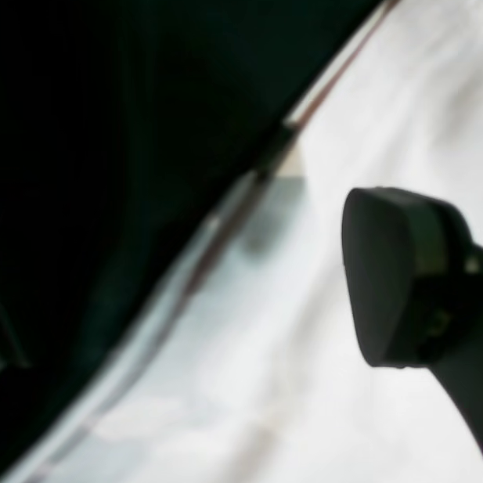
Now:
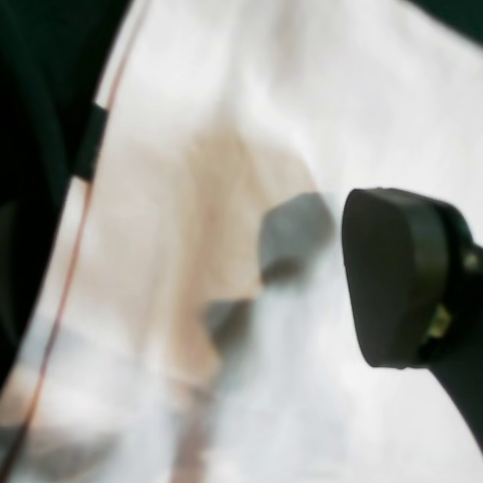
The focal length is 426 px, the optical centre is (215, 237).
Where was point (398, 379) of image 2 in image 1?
[434, 427]
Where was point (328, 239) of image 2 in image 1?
hidden
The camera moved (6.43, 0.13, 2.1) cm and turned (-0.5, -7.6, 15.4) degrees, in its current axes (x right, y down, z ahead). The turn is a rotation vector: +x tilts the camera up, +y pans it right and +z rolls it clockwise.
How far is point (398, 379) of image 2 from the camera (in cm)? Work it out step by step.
In image 1: (434, 427)
Lens distortion: small
With the camera's turn undone = (434, 427) rotated by (0.5, 7.6, -15.4) degrees = (557, 361)
Disparity in x = 557 − 398 = 159 px
Pixels from centre = 557 − 215 = 342 px
Depth = (focal length × move right − pixels from centre × move ahead) ÷ disparity = (426 × 6.43 − 342 × 2.1) ÷ 159 = (2739.18 − 718.2) ÷ 159 = 2020.98 ÷ 159 = 12.7 cm
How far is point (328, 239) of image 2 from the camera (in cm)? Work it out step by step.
In image 1: hidden, so can't triangulate
Depth ≈ 11.9 cm
